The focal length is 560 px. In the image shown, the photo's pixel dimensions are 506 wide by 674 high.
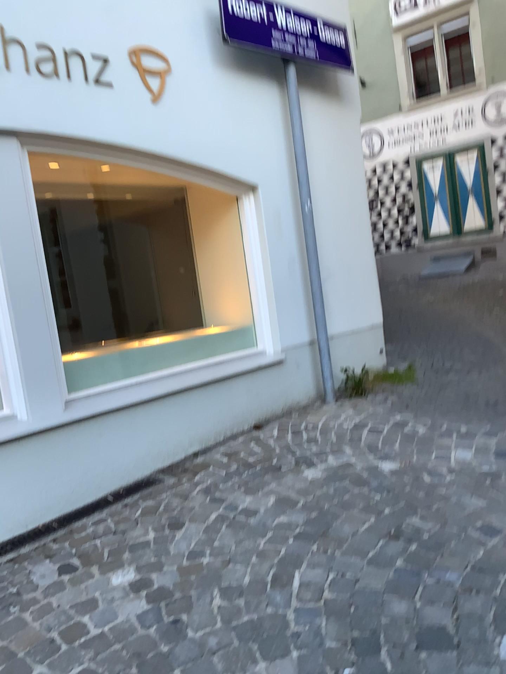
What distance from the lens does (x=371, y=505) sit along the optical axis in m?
2.36

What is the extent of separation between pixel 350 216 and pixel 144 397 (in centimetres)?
228

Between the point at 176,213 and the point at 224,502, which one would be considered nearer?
the point at 224,502

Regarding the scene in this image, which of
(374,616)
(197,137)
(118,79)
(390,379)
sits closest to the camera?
(374,616)

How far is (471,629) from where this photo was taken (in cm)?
169

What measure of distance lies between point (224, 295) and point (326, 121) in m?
1.56

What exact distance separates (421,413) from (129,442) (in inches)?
67.9

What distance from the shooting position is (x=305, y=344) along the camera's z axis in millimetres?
3980

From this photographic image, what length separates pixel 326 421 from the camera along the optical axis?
130 inches

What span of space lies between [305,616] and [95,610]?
28.9 inches

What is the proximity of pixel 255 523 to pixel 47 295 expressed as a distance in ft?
4.86

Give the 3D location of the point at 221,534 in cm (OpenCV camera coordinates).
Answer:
(-12, 84, 229)

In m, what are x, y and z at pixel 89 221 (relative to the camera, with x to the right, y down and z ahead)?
(-1.09, -0.73, 3.79)

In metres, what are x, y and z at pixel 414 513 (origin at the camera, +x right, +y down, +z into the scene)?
(0.65, 0.74, 2.25)

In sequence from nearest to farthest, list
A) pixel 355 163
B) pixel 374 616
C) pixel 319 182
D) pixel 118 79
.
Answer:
pixel 374 616 → pixel 118 79 → pixel 319 182 → pixel 355 163

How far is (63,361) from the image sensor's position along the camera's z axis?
2.88 meters

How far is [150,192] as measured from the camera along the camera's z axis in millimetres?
3992

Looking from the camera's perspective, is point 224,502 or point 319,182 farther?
point 319,182

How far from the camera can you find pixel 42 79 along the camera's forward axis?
2.72m

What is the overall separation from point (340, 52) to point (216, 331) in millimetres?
2249

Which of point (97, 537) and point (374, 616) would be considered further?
point (97, 537)

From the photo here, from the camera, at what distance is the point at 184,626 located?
69.5 inches

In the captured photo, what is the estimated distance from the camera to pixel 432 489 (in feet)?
7.99
